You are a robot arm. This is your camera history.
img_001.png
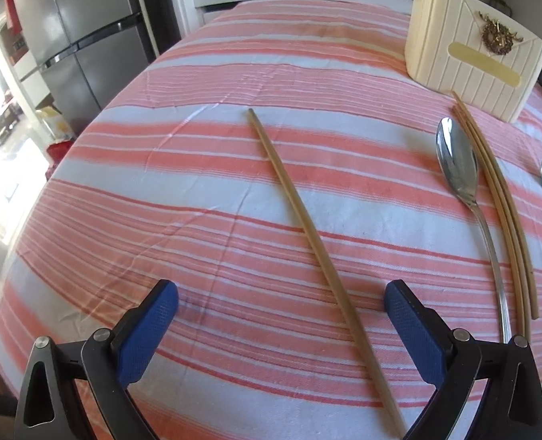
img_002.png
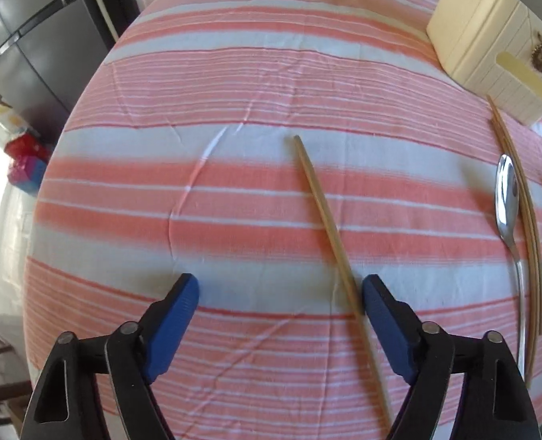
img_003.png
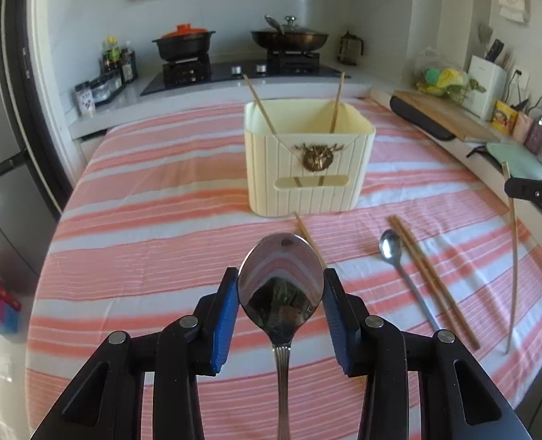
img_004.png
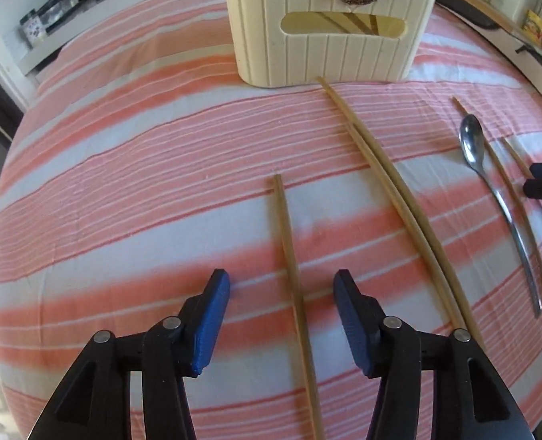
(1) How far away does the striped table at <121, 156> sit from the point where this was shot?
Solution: 15.8 cm.
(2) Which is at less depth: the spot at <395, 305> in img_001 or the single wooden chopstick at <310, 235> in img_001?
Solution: The spot at <395, 305> in img_001.
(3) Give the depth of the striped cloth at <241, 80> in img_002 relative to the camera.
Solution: 15.3 cm.
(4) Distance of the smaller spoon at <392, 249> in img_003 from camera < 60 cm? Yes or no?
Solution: Yes.
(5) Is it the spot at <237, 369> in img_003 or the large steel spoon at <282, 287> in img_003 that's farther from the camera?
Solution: The spot at <237, 369> in img_003.
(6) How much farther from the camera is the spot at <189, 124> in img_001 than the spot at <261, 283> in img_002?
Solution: 6.7 cm.
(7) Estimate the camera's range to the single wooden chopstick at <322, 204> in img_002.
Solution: 12.8 cm.
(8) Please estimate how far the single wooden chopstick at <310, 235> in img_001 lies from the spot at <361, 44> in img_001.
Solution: 29.5 cm.
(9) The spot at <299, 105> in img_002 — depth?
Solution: 14.7 cm.
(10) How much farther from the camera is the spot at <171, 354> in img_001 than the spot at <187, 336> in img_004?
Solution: 2.5 cm.
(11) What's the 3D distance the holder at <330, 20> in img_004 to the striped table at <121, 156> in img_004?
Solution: 18.0 cm.
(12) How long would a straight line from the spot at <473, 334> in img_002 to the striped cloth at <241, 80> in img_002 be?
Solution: 23.2 cm.
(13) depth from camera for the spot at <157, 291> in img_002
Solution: 11.5 cm.
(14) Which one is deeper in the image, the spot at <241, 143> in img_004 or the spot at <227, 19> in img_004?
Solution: The spot at <227, 19> in img_004.
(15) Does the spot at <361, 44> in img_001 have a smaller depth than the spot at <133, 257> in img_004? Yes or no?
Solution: No.
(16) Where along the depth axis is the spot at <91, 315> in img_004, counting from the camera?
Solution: 11.7 cm.
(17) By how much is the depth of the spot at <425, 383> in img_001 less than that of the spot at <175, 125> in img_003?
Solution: 48.7 cm.
